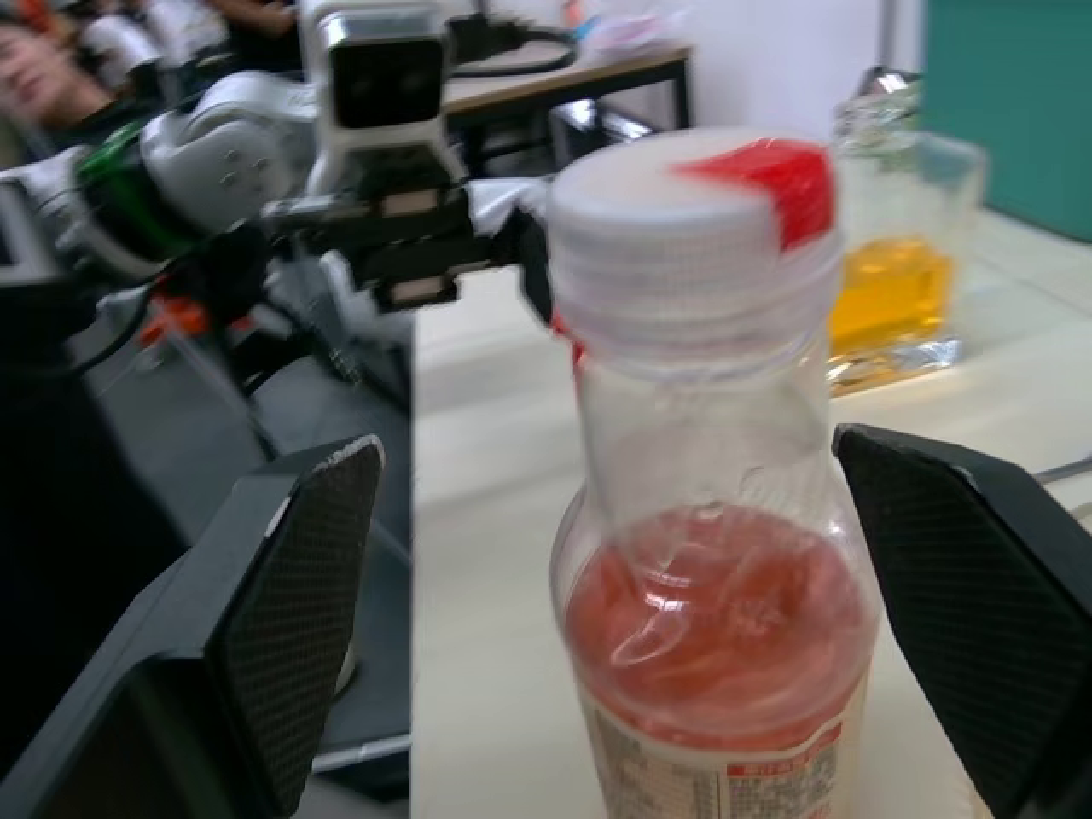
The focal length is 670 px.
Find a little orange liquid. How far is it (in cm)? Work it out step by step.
Location: (737, 647)
Edges: (565, 628), (872, 628)
Size in the image = 872 - 565 = 307 px
Actual size ~ 5.7 cm
Distance from the camera = focal length * actual size / size in the image = 670 * 5.7 / 307 = 12.4 cm
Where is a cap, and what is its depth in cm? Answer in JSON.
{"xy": [695, 243], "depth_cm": 7.9}
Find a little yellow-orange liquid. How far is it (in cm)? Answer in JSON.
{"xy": [893, 302], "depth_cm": 34.7}
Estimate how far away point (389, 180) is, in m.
0.246
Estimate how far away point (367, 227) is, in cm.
25.3
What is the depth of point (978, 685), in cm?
7.1
